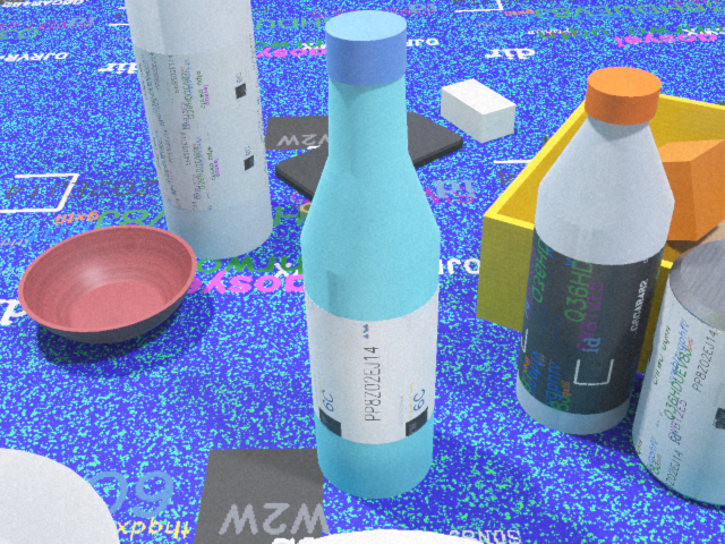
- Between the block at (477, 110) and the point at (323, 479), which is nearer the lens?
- the point at (323, 479)
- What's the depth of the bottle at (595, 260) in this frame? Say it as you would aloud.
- forty centimetres
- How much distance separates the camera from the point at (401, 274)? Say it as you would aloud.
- thirty-five centimetres
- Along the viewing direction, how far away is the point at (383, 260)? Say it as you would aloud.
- thirty-five centimetres
